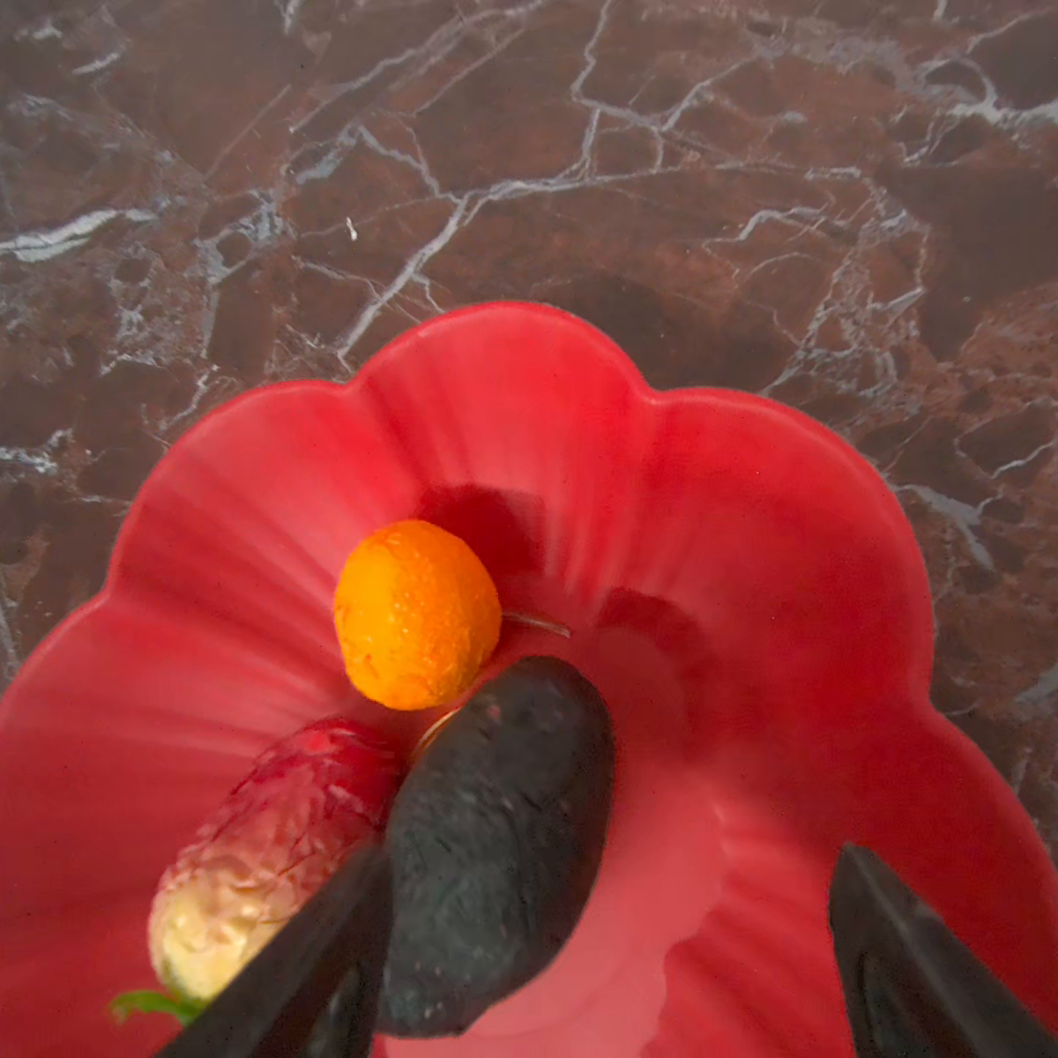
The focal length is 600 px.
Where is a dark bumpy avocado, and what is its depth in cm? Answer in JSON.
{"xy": [500, 809], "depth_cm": 12.4}
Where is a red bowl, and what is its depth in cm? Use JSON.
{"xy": [682, 519], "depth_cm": 16.0}
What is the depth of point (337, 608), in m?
0.161
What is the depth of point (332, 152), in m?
0.269
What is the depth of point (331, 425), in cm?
17.5
